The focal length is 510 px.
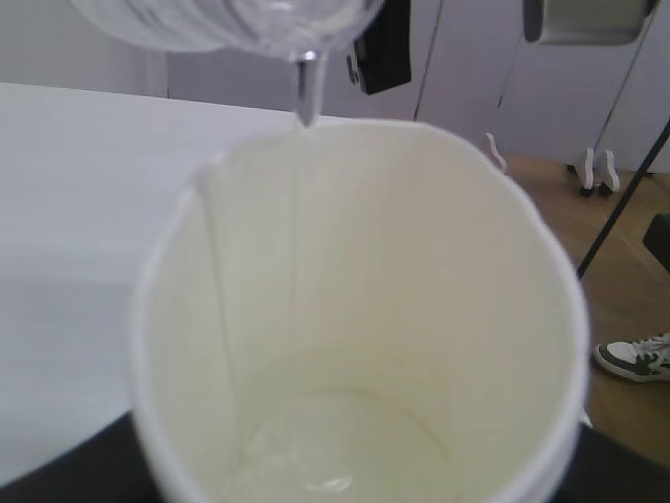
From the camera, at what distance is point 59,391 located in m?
0.22

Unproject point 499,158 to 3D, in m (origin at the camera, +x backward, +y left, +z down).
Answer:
(-1.975, -0.630, -0.289)

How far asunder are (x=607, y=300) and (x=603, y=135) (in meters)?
0.81

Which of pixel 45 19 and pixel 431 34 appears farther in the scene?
pixel 431 34

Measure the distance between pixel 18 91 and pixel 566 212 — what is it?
6.042ft

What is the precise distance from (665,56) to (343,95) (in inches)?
46.71

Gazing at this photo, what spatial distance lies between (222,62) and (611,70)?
53.63 inches

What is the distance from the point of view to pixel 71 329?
0.25 m

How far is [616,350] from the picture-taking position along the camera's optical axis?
130.5 centimetres

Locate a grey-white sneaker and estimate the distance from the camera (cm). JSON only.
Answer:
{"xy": [638, 357], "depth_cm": 130.0}

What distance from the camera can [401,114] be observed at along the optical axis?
1.74 metres

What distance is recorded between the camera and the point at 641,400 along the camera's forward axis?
1220mm

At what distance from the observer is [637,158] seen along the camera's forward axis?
6.981 feet

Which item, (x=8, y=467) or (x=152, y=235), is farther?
(x=152, y=235)

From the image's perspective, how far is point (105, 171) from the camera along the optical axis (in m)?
0.38

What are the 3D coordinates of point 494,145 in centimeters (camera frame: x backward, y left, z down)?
(-195.3, -60.3, -33.7)

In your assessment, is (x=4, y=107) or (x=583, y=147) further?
(x=583, y=147)

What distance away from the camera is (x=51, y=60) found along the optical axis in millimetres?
919
